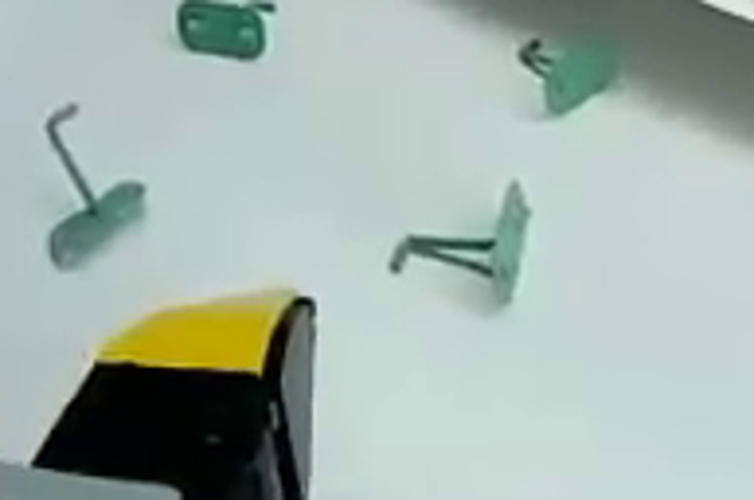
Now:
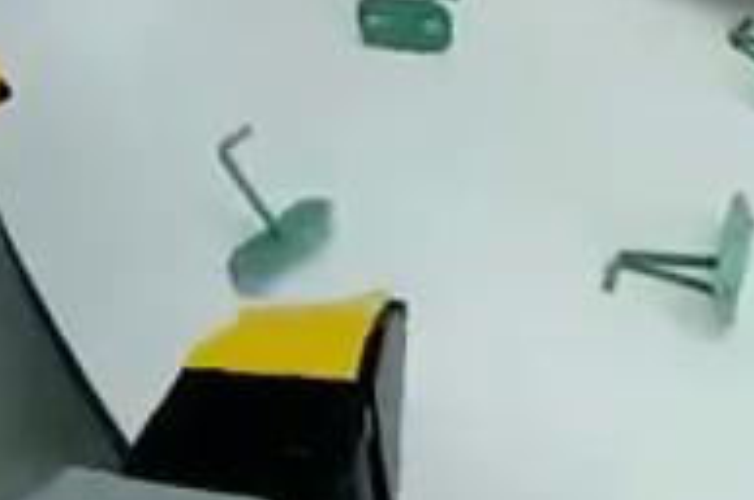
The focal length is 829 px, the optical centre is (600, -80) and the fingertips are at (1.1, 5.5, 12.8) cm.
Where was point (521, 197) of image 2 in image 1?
[318, 187]
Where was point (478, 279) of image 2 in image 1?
[276, 258]
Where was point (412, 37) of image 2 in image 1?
[228, 43]
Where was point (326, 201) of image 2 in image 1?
[140, 184]
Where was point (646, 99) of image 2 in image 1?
[433, 108]
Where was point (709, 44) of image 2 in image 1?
[498, 62]
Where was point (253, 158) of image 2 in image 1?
[77, 137]
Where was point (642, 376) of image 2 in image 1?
[423, 348]
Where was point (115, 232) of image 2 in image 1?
out of view
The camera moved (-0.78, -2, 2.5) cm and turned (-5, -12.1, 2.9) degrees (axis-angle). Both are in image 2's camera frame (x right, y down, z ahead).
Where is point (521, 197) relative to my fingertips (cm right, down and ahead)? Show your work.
Same point in image 1: (318, 187)
Lens distortion: too large to triangulate
Estimated depth ~ 27.7 cm
Right of the camera ~ -2.7 cm
Down from the camera ~ 9.7 cm
From the fingertips = (right, down, depth) - fingertips = (-2.7, 9.7, 27.7) - (1.1, 5.5, 12.8) = (-3.8, 4.2, 14.9) cm
Is that point where the fingertips would close? no
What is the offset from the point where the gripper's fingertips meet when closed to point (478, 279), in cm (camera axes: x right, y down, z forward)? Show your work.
Same point in image 1: (276, 258)
Lens distortion: too large to triangulate
Estimated depth ~ 24.9 cm
Right of the camera ~ -3.9 cm
Down from the camera ~ 11.7 cm
From the fingertips = (right, down, depth) - fingertips = (-3.9, 11.7, 24.9) - (1.1, 5.5, 12.8) = (-5.0, 6.2, 12.1) cm
Is that point where the fingertips would close? no
